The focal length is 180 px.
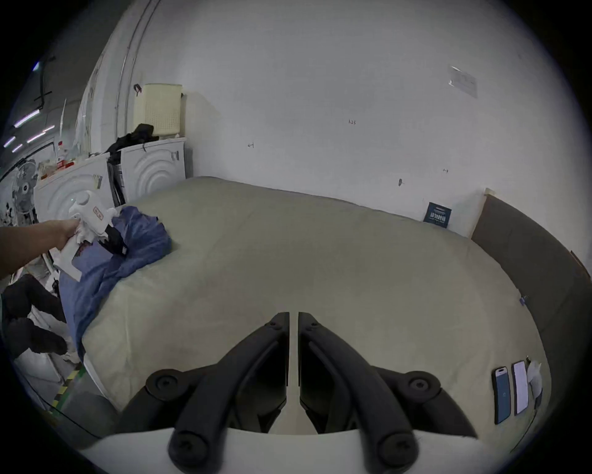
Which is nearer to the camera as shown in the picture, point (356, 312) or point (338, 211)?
point (356, 312)

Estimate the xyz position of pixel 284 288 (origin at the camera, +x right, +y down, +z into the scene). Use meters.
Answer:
(-0.025, 0.108, 0.362)

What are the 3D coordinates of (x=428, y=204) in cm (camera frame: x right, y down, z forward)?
(80.7, -20.1, 86.5)

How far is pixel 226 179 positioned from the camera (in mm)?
1257

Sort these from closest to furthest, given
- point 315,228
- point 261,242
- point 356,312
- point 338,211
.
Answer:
point 356,312, point 261,242, point 315,228, point 338,211

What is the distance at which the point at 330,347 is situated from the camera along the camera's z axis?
7.0 centimetres

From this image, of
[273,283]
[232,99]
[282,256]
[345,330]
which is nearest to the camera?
[345,330]

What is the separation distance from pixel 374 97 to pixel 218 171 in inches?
47.78

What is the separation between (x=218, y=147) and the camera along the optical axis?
3.802 feet

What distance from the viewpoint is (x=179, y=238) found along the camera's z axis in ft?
1.551

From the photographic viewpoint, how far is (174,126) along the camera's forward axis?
3.397 ft

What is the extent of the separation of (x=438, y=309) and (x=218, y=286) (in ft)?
1.714

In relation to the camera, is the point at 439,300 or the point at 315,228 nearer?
the point at 439,300

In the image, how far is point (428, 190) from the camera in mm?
832

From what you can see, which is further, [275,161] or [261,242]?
[275,161]

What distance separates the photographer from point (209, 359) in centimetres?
20.8

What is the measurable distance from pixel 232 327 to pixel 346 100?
3.696 feet

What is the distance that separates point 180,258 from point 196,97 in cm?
145.7

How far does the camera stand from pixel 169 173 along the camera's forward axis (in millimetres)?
1068

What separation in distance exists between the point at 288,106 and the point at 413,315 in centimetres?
117.5

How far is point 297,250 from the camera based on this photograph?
1.608 ft

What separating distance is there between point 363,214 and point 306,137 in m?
0.574

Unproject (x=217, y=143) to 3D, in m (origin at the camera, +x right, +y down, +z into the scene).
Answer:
(-0.607, -0.721, 1.146)
